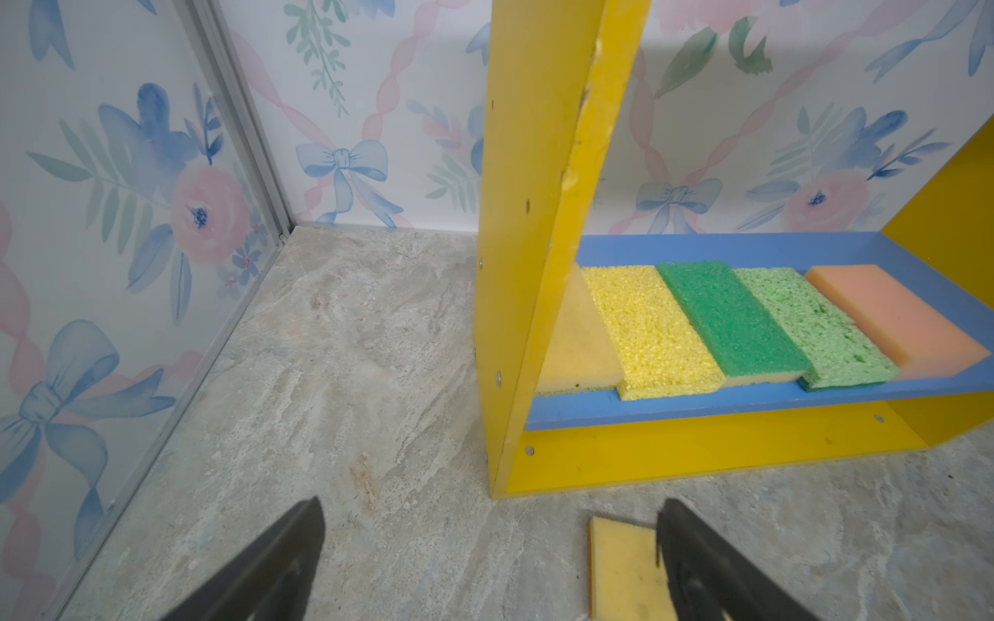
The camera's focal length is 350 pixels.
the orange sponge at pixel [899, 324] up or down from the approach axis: down
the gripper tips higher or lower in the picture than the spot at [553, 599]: higher
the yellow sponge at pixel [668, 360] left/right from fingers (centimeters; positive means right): +13.3
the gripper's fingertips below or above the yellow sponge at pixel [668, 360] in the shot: below
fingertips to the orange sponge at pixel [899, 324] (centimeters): 37.7
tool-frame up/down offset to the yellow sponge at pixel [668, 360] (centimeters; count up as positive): -5.1
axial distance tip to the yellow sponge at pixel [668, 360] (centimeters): 15.1
